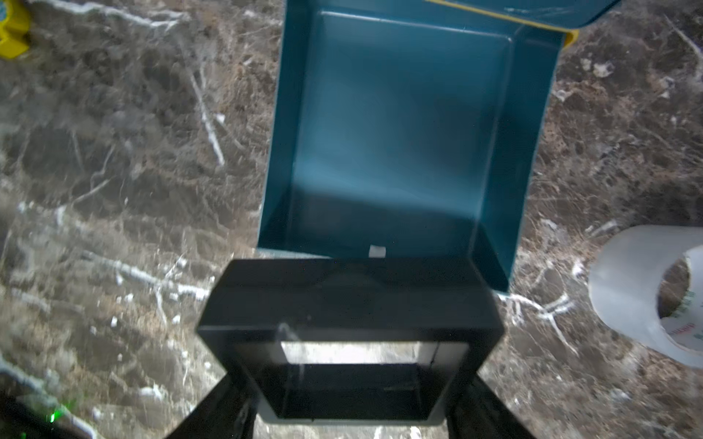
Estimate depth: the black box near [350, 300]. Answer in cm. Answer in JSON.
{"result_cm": 5.9}
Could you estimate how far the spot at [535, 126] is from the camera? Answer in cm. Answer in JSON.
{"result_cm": 16.8}
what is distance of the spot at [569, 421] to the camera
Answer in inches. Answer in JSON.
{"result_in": 9.3}
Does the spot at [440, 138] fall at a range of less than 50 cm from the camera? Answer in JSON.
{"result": true}
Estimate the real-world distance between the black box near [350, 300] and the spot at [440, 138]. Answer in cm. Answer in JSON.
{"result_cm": 20.8}
